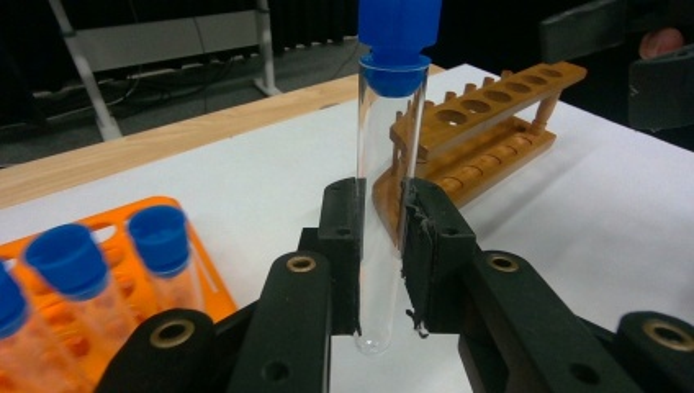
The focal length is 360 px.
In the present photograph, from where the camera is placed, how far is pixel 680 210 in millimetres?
316

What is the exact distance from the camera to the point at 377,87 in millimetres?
63

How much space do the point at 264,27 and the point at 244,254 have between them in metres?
1.606

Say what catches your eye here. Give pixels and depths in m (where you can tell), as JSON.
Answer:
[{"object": "blue cap", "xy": [396, 38], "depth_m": 0.058}, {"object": "clear tube", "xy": [380, 203]}]

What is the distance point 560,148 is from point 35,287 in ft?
1.478

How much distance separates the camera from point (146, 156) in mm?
365

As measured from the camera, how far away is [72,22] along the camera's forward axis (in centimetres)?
147.4

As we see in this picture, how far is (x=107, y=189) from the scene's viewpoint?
29.3 centimetres

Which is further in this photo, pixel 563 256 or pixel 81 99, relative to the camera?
pixel 81 99

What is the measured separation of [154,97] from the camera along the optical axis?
1749 mm

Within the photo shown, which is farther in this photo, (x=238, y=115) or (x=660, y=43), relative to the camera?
(x=238, y=115)

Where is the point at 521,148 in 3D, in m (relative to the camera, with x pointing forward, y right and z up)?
(0.354, 0.174, 0.049)

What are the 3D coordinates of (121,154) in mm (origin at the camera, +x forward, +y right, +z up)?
(365, -233, 44)

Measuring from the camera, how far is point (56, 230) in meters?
0.100

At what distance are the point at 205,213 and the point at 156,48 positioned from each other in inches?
59.96

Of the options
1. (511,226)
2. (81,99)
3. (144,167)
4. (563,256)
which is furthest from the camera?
(81,99)

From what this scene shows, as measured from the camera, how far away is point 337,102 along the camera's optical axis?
0.485 m

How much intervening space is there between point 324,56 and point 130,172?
2201mm
